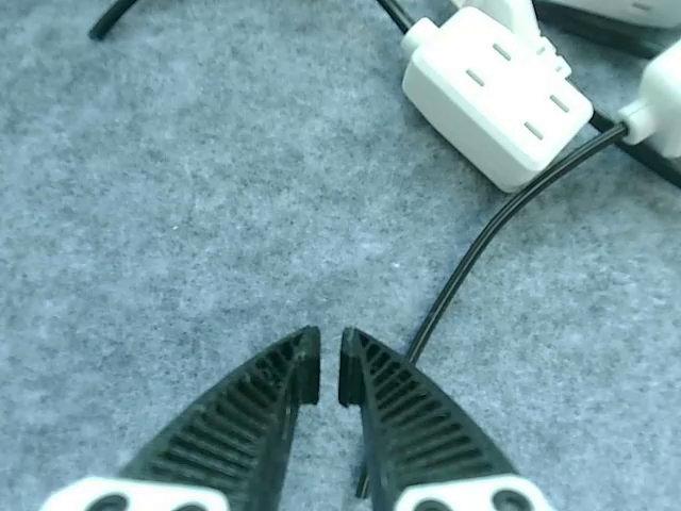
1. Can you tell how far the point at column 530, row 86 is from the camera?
Its depth is about 13.3 centimeters.
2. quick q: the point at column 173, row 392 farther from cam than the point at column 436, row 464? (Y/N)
Y
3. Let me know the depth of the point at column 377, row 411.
Its depth is about 9.3 centimeters.
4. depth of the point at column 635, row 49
15.6 centimeters, roughly.
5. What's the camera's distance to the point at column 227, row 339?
Close to 14.2 centimeters.
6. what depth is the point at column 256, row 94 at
Roughly 15.4 centimeters from the viewpoint.
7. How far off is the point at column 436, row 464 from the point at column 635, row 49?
Somewhere around 14.8 centimeters.
